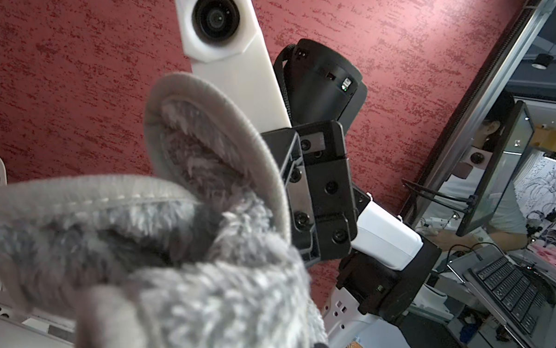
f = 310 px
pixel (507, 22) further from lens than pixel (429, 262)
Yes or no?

Yes.

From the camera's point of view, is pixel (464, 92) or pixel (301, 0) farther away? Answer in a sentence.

I think pixel (464, 92).

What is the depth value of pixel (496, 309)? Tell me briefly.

About 63.2 centimetres.

